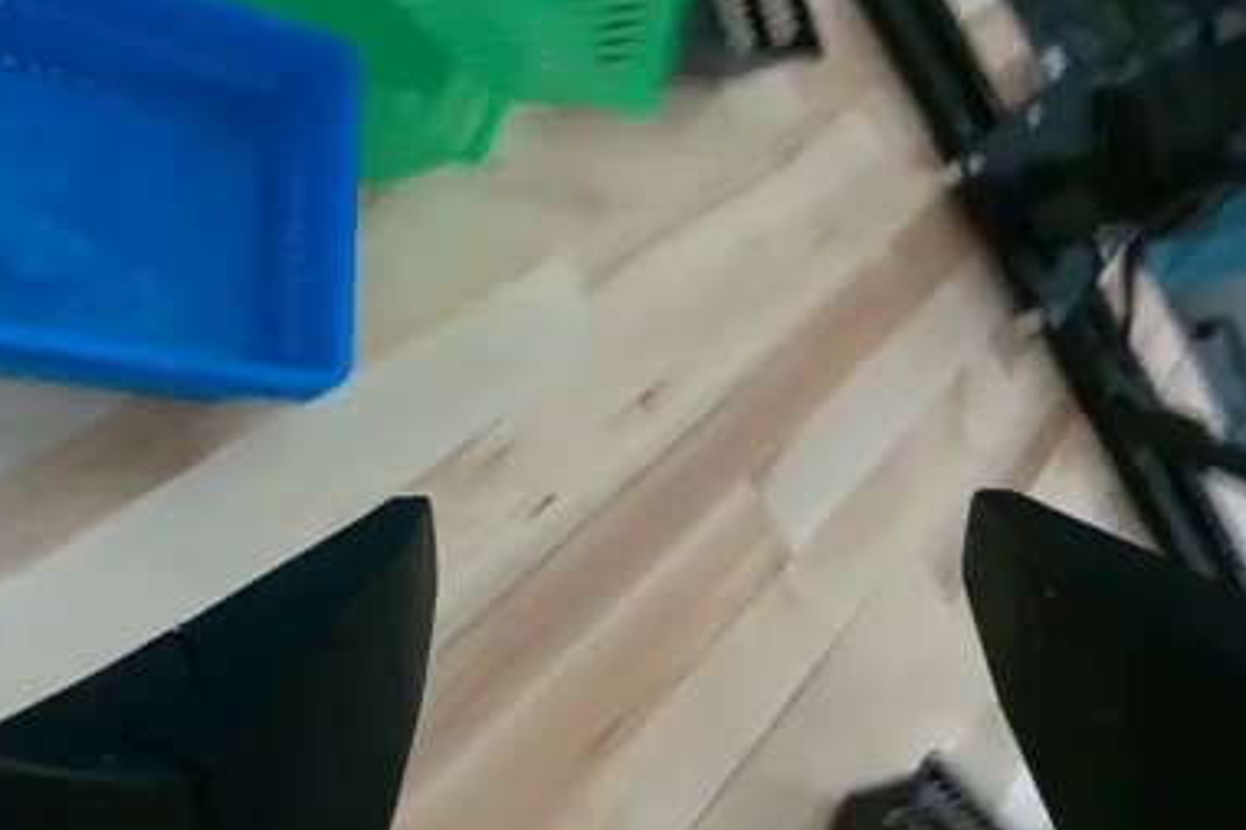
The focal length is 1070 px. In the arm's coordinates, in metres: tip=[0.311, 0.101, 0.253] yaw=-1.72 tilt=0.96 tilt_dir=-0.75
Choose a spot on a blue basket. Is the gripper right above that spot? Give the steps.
Blue basket: at (14, 168)
Spot straight below the gripper: (57, 706)
Offset right in the image ~ -0.044 m
Offset up in the image ~ 0.151 m
Image right, in the arm's axes = (cos(yaw), sin(yaw)) = (cos(-1.72), sin(-1.72)) = (-0.149, -0.989)
Image up, in the arm's axes = (-sin(yaw), cos(yaw)) = (0.989, -0.149)
Move = offset right * image right + offset up * image up = -0.044 * (-0.149, -0.989) + 0.151 * (0.989, -0.149) = (0.156, 0.021) m
New position = tip + move = (0.311, 0.101) + (0.156, 0.021) = (0.467, 0.122) m
Length of the move = sqrt(0.156**2 + 0.021**2) = 0.157 m
Lined up (within 0.02 m)? 0.157 >= 0.02, so no
